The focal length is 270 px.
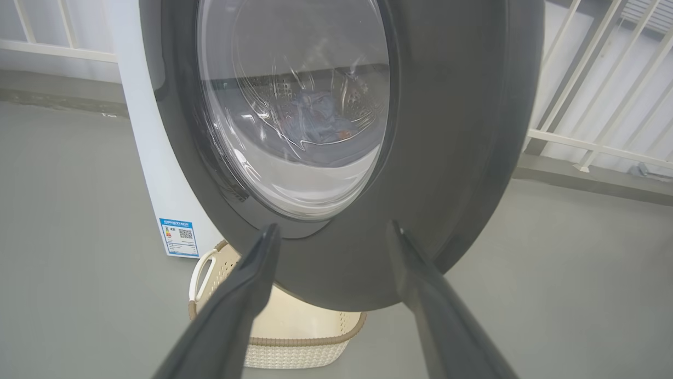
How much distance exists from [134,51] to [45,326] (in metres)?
0.529

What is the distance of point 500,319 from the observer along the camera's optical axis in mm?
638

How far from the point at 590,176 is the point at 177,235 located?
6.054ft

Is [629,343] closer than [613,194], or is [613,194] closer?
[629,343]

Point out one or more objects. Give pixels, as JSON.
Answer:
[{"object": "white railing", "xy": [593, 150]}]

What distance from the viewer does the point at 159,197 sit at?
1.733 ft

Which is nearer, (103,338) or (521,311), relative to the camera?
(103,338)

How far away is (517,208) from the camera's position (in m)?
1.091

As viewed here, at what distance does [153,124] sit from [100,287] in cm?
39.1

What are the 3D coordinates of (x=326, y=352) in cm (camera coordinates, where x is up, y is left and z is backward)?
(-25.8, 1.5, -43.0)

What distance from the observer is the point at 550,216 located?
3.526 ft

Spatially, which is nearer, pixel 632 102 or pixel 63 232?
pixel 63 232

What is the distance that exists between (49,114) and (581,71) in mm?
2409

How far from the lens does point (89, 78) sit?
3.729 ft

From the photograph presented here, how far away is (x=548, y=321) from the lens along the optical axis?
2.128 feet

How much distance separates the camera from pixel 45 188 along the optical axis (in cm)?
76.4

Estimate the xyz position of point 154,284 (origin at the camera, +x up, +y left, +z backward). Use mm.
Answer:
(-208, 397, -587)

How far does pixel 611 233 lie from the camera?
1040mm
